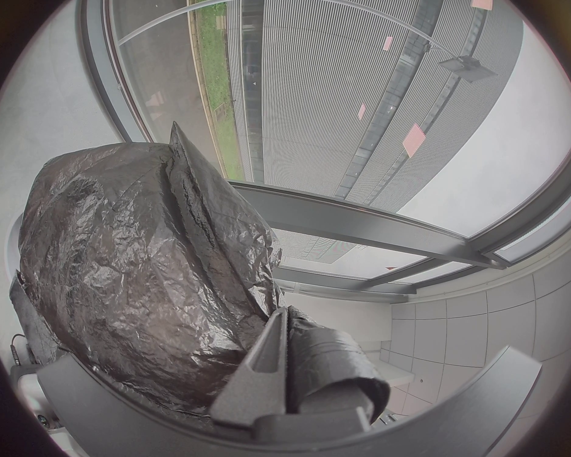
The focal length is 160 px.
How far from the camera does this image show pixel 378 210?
71.6 cm

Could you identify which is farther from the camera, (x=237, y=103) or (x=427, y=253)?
(x=427, y=253)

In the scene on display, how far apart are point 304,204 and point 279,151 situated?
0.257 meters

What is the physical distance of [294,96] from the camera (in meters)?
0.359

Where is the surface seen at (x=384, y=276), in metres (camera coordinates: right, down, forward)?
(1.199, 0.583, 1.663)

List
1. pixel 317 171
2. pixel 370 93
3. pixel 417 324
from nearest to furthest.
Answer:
1. pixel 370 93
2. pixel 317 171
3. pixel 417 324

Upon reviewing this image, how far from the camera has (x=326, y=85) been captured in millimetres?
316

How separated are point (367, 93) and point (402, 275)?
1691mm

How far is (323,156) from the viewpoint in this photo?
0.514 metres

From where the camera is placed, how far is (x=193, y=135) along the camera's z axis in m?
0.490

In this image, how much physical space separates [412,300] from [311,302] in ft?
5.944

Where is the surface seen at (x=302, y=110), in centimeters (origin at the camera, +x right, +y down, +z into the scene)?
(4.8, -34.2, 39.1)

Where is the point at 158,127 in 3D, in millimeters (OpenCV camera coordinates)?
(-508, -402, 456)

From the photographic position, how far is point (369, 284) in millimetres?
2000

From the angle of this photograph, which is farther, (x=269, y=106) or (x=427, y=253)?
(x=427, y=253)

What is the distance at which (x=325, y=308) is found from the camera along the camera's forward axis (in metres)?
2.388

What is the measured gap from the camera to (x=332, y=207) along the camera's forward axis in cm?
70.3

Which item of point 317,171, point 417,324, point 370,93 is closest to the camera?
point 370,93

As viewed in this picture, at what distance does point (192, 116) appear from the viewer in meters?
0.418

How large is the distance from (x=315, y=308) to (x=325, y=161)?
243.1cm

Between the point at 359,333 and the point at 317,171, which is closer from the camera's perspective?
the point at 317,171

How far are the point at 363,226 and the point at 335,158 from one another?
0.347 m

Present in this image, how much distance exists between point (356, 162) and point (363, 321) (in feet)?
9.569
